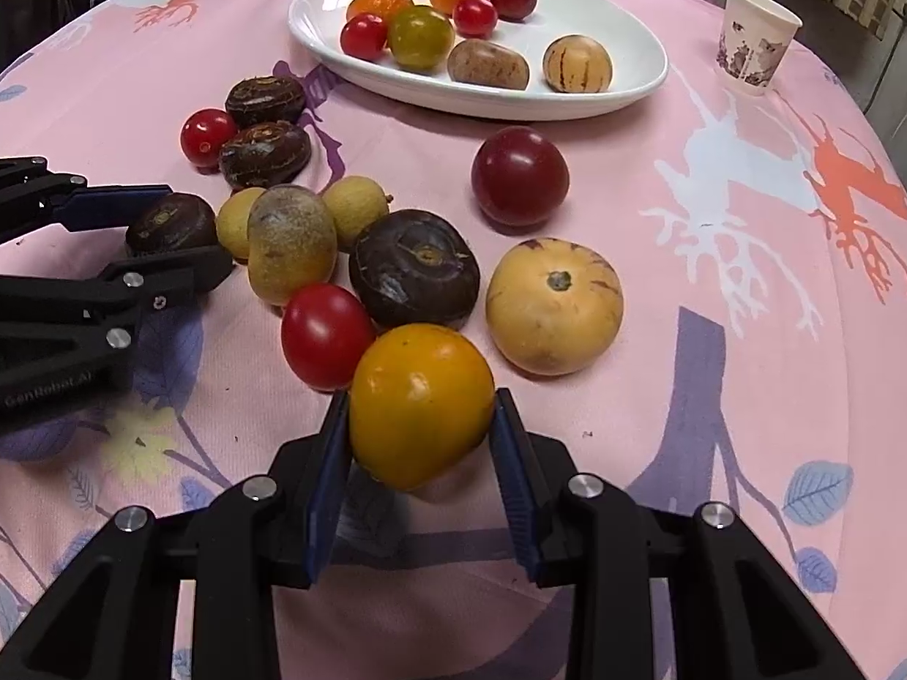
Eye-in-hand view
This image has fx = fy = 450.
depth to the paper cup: 9.4 inches
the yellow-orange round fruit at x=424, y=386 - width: 1.6 inches
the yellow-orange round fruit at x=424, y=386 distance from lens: 3.9 inches
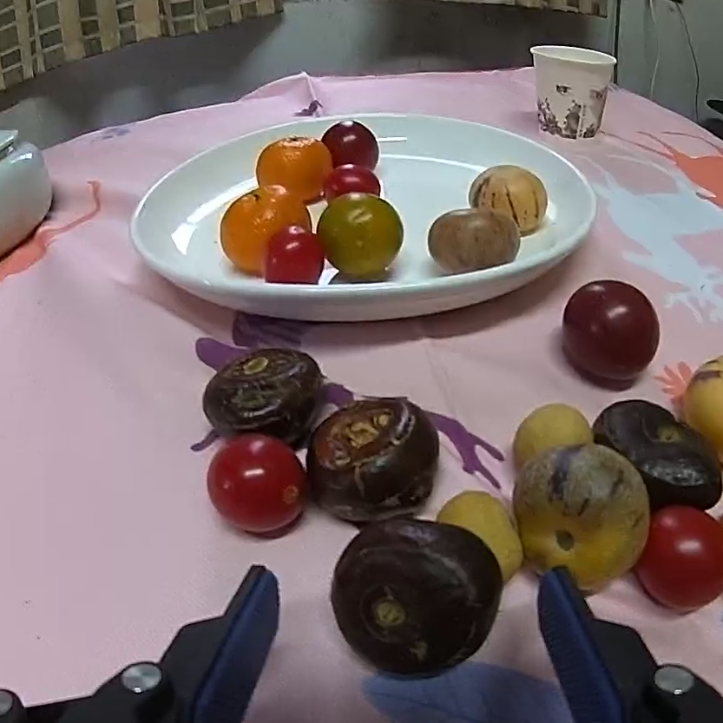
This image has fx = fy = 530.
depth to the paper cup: 13.2 inches
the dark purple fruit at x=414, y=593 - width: 1.6 inches
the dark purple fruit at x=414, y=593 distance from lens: 4.6 inches
